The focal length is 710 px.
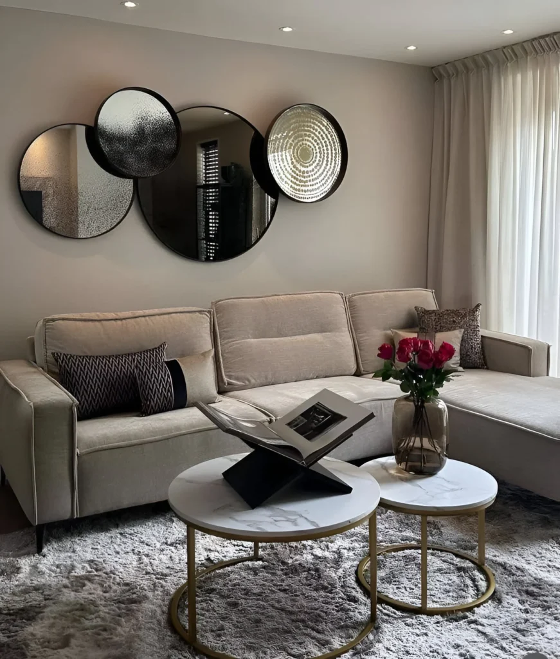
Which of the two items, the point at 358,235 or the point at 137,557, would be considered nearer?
the point at 137,557

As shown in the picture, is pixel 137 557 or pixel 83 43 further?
pixel 83 43

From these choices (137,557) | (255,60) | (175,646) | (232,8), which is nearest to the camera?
(175,646)

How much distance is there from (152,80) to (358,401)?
6.85ft

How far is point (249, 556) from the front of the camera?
266 cm

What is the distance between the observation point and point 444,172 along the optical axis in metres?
4.86

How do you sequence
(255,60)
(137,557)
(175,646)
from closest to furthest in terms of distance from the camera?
(175,646)
(137,557)
(255,60)

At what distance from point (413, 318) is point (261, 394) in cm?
123

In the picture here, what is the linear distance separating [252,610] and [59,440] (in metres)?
0.97

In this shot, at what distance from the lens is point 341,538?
282 centimetres

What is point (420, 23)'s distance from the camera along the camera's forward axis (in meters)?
3.83

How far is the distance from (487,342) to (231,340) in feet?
4.95

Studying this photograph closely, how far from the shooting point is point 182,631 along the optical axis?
2.15 m

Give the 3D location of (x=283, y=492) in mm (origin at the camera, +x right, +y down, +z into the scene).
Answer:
(12, 512, 2232)

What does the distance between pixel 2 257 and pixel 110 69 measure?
3.78 feet

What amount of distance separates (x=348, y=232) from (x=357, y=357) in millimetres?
971

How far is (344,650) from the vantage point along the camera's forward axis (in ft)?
6.78

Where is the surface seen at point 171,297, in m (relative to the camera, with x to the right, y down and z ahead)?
(-0.63, -0.19, 4.13)

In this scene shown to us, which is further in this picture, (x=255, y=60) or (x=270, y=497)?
(x=255, y=60)

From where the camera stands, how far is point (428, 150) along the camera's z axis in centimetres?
497

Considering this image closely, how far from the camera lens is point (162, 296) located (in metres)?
4.11

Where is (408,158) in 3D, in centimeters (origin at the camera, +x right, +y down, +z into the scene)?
(88, -117, 488)

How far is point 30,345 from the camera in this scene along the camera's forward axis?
3471 millimetres
